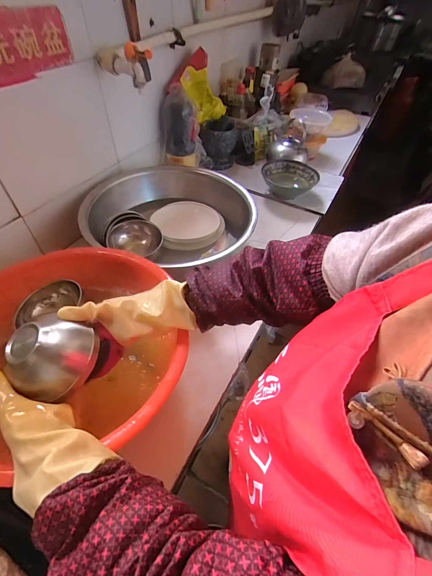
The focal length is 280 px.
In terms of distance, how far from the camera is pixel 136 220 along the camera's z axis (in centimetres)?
72.6

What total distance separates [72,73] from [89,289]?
1.571ft

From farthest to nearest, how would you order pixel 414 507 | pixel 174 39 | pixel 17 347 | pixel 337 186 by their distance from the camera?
pixel 337 186 > pixel 174 39 > pixel 17 347 > pixel 414 507

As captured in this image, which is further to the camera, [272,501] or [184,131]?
[184,131]

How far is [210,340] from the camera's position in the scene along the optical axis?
0.631m

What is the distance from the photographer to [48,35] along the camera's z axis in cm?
56.2

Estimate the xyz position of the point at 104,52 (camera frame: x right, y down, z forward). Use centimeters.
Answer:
(-25.1, -53.3, 63.9)

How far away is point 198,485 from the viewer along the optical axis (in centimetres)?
113.1

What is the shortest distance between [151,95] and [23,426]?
0.875 metres

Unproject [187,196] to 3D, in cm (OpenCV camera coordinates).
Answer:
(-8.9, -28.8, 89.4)

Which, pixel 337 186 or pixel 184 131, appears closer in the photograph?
pixel 184 131

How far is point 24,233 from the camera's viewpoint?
683 millimetres

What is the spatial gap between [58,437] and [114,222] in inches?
20.07

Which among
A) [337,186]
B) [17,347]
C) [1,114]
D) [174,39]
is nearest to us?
[17,347]

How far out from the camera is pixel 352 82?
1401 millimetres

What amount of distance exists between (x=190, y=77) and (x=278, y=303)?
0.853m

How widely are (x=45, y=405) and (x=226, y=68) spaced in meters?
1.243

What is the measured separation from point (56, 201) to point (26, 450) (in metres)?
0.586

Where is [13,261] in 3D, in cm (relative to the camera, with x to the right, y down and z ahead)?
(-49.4, -6.4, 69.0)

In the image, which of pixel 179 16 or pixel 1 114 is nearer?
pixel 1 114

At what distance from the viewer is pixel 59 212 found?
0.728m

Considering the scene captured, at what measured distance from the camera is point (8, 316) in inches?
22.13

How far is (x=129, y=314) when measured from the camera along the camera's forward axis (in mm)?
458
